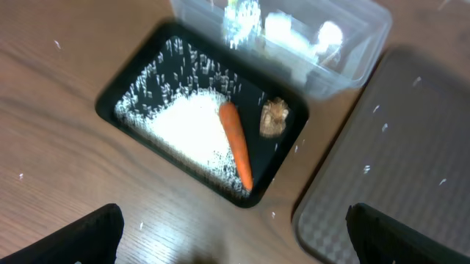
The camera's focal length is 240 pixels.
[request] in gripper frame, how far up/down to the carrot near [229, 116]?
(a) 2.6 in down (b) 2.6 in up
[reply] (a) 2.6 in down
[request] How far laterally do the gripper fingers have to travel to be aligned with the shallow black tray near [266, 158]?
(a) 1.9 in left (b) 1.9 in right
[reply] (b) 1.9 in right
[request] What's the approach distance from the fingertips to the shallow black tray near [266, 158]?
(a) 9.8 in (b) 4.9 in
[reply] (a) 9.8 in
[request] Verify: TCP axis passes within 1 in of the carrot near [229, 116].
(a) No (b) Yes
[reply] (a) No
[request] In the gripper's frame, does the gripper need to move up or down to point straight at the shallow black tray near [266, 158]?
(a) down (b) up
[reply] (a) down
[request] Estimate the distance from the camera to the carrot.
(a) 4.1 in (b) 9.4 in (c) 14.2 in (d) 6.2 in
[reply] (c) 14.2 in
